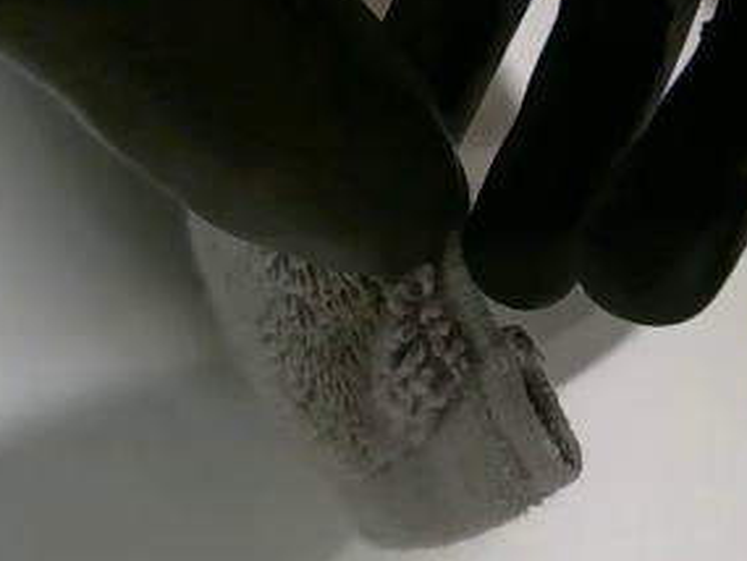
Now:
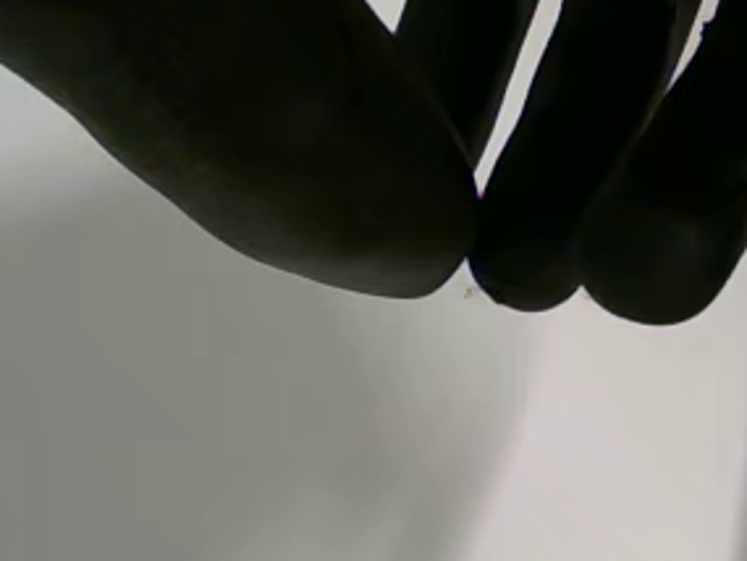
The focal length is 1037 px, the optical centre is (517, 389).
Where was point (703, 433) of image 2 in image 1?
out of view
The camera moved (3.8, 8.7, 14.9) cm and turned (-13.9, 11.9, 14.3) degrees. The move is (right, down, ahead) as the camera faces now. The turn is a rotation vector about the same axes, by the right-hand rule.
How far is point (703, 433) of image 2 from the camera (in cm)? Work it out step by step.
In image 1: out of view, so can't triangulate
Estimated depth ≈ 33.7 cm
